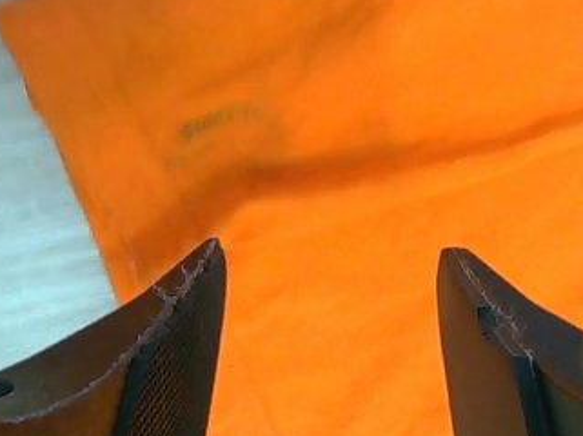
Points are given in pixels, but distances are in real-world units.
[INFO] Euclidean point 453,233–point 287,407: 8.3 centimetres
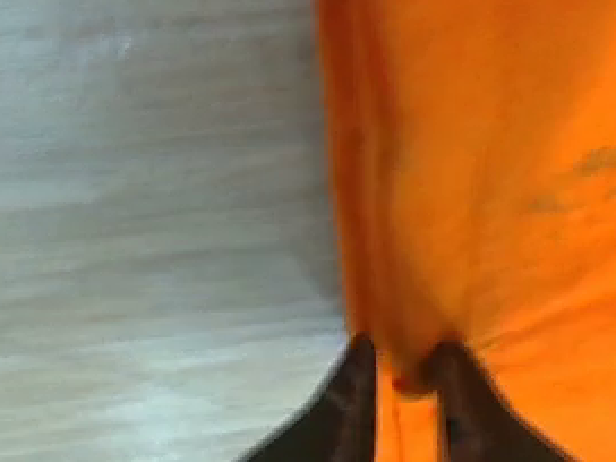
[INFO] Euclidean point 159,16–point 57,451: 9.3 centimetres
